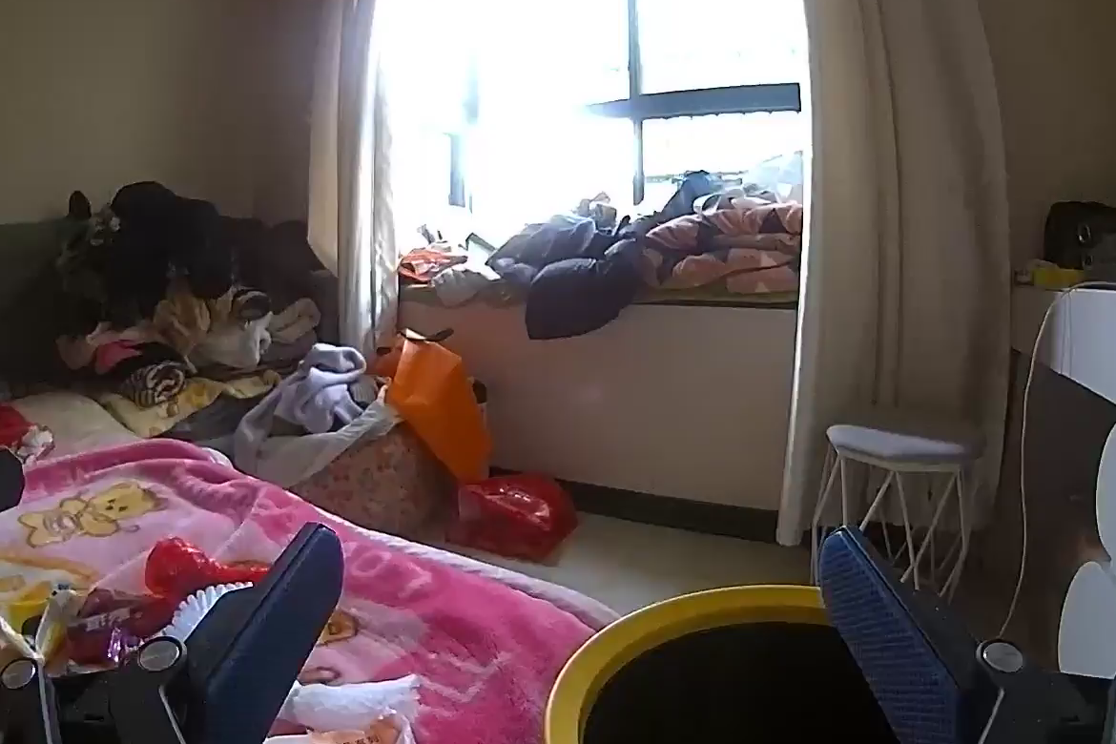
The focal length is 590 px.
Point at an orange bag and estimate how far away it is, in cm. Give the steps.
Pixel: (431, 394)
Endpoints: (395, 348), (489, 454)
Span in pixels = √((489 - 395)² + (454 - 348)²) = 142 px
Real span ≈ 42.3 cm
Depth = focal length × real span / span in pixels = 590 × 42.3 / 142 = 175.8 cm
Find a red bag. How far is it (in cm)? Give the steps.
Pixel: (510, 515)
Endpoints: (458, 500), (574, 527)
Span in pixels = √((574 - 458)² + (527 - 500)²) = 119 px
Real span ≈ 34.4 cm
Depth = focal length × real span / span in pixels = 590 × 34.4 / 119 = 170.6 cm
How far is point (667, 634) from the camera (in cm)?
36.1
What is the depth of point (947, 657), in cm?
6.8
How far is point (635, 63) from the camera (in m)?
2.235
